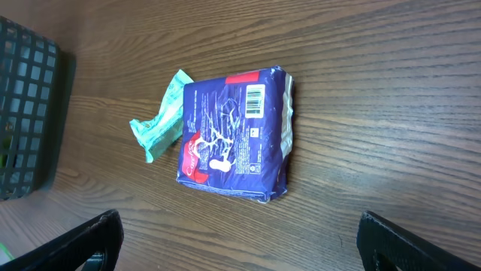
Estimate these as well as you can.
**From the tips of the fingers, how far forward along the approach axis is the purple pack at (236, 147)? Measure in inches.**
5.7 inches

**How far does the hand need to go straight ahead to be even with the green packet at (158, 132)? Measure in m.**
0.237 metres

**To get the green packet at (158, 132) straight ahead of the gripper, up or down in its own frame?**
down

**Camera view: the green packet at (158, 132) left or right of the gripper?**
left

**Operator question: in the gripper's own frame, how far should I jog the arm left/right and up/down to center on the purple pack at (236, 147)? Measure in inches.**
left by 0.1 inches, down by 1.7 inches

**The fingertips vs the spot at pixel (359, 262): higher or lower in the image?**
higher

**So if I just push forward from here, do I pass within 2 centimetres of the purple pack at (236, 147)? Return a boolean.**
false

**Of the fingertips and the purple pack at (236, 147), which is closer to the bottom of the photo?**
the fingertips

